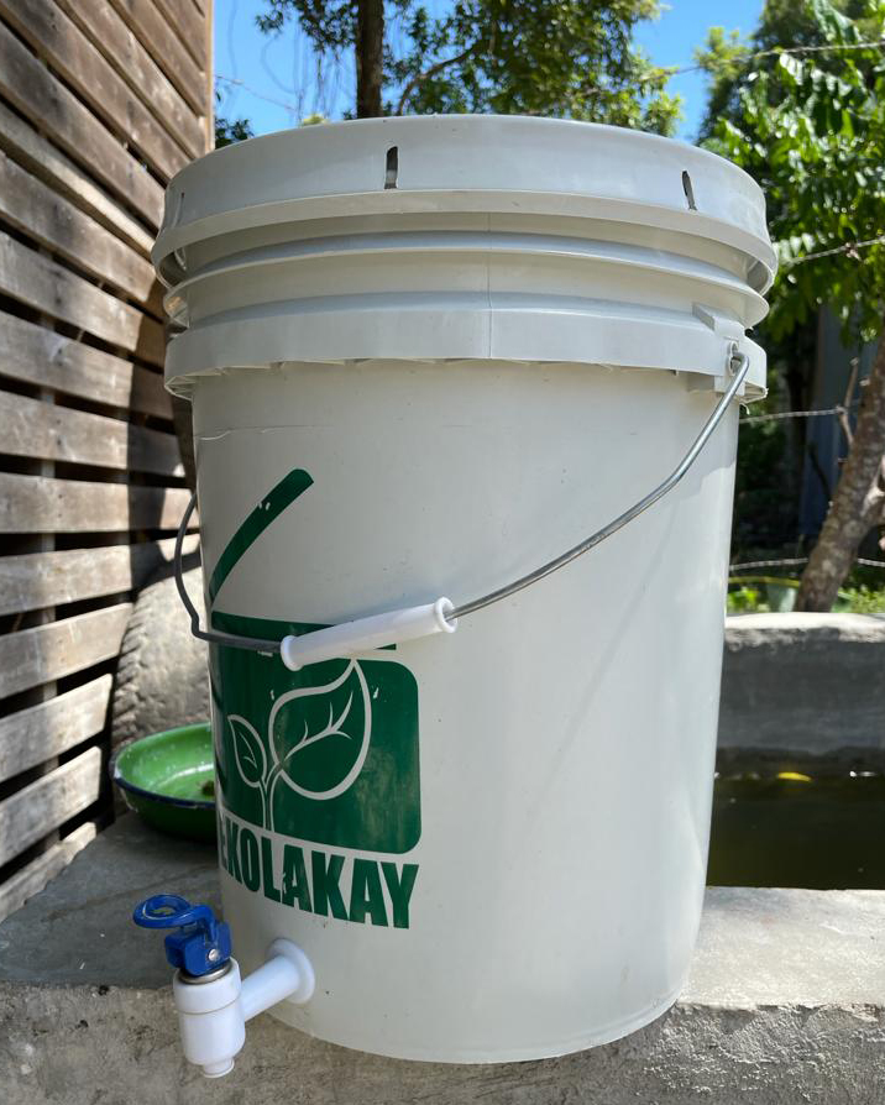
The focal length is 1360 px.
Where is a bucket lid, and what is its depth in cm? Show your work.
Position in the image: (464, 179)
Edge pixels: (172, 179), (760, 189)
Span in pixels = √((760 − 172)² + (189 − 179)²) = 588 px
Actual span ≈ 25.5 cm
Depth = focal length × actual span / span in pixels = 1360 × 25.5 / 588 = 59.0 cm
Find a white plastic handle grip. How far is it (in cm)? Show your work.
Position in the image: (367, 634)
Edge pixels: (281, 655), (454, 608)
Span in pixels = √((454 − 281)² + (655 − 608)²) = 179 px
Actual span ≈ 7.9 cm
Depth = focal length × actual span / span in pixels = 1360 × 7.9 / 179 = 60.0 cm
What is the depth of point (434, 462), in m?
0.61
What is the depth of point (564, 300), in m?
0.60
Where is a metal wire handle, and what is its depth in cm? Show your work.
Position in the image: (535, 575)
Edge pixels: (204, 639), (748, 367)
Span in pixels = √((748 − 204)² + (639 − 367)²) = 608 px
Actual span ≈ 27.5 cm
Depth = focal length × actual span / span in pixels = 1360 × 27.5 / 608 = 61.5 cm
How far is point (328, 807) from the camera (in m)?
0.63
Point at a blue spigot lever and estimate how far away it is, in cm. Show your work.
Position in the image: (192, 936)
Edge pixels: (145, 900), (225, 963)
Span in pixels = √((225 − 145)² + (963 − 900)²) = 102 px
Actual span ≈ 4.6 cm
Depth = focal length × actual span / span in pixels = 1360 × 4.6 / 102 = 61.3 cm
